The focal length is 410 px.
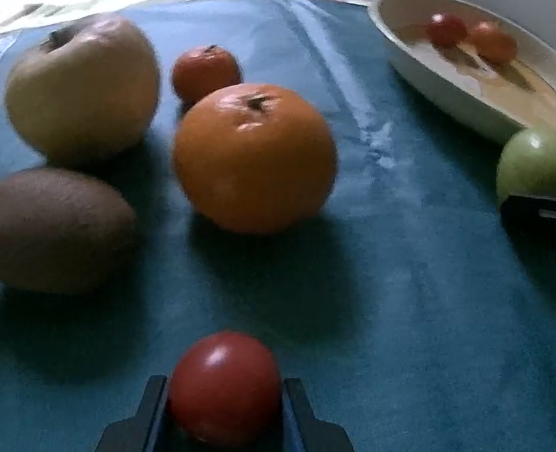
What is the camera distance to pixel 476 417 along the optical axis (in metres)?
0.12

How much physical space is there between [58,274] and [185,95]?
4.51 inches

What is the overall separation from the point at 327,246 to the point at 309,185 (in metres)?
0.03

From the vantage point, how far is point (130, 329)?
131 mm

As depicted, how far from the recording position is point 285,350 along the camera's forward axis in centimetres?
13.3

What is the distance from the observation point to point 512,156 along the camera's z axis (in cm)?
16.6

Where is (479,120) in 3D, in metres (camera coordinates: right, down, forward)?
(0.109, -0.059, 0.198)

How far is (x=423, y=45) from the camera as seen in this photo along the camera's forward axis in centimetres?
28.2

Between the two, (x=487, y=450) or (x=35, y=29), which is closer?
(x=487, y=450)

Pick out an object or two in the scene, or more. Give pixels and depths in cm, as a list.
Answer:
- small tangerine (206, 73): 19.2 cm
- pale apple (83, 87): 13.8 cm
- small red tomato (226, 388): 9.8 cm
- kiwi (53, 230): 11.8 cm

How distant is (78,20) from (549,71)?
352 millimetres

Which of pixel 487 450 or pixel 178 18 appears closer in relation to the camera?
pixel 487 450

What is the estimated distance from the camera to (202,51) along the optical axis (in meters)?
0.20

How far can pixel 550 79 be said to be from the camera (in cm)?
28.5

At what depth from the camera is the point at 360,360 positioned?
133mm

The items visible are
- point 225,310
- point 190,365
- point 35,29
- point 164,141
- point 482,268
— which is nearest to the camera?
point 190,365

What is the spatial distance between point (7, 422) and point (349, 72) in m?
0.26

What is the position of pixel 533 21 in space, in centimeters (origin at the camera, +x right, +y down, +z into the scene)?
(66.8, -54.6, 81.5)
